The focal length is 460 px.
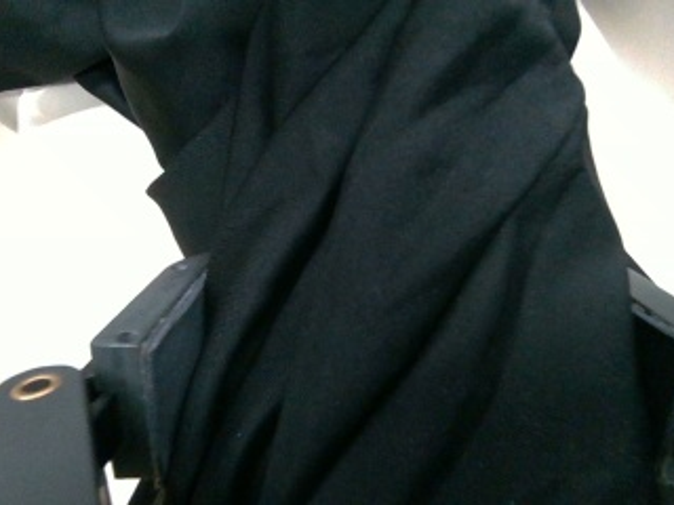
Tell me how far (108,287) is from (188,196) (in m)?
0.045

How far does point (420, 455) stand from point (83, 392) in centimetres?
4.7

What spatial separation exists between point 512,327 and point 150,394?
0.181 feet

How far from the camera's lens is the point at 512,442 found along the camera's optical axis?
64mm

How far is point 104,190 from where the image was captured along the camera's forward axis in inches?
5.32

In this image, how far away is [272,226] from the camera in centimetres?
8.2

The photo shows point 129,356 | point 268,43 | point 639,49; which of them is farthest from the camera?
point 639,49

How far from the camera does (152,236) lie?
12.9 centimetres

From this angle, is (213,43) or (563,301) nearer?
(563,301)

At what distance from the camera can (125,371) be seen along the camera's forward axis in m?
0.065

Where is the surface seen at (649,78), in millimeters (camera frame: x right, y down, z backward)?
(94, -52, -136)

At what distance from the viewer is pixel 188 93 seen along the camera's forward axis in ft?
0.331

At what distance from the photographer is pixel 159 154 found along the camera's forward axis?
0.113 m

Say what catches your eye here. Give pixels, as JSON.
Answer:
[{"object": "cloth", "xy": [397, 261]}]

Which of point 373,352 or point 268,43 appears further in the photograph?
point 268,43

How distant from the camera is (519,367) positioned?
6.8cm

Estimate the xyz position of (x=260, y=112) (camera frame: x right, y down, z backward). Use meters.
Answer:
(-0.016, -0.029, -0.095)
